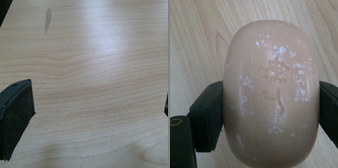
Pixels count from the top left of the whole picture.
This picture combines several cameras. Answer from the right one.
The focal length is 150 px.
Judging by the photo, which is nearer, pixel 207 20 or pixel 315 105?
pixel 315 105

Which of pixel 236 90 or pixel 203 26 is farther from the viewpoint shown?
pixel 203 26

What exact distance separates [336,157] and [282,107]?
0.12 metres

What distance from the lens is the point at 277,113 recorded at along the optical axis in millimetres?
72

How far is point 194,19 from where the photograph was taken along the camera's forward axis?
0.16 metres

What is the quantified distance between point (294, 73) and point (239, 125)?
0.124ft

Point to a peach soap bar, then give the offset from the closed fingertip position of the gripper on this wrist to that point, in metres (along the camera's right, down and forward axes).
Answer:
(271, 94), offset (-0.004, -0.001, -0.040)

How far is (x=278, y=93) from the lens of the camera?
73mm

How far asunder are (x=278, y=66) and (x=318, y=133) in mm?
108

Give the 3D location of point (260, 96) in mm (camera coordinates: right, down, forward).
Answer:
(3, 6, 73)

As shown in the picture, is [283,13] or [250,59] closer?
[250,59]

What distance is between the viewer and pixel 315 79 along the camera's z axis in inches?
3.13

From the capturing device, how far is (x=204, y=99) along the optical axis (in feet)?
0.24

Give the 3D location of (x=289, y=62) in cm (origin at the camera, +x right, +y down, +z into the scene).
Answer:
(1.8, -1.1, 7.6)

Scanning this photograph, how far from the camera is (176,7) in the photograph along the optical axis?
16.5 centimetres

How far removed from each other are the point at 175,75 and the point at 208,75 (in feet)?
0.11

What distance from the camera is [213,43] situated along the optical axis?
0.16 meters

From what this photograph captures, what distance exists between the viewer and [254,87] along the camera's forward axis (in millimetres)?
74
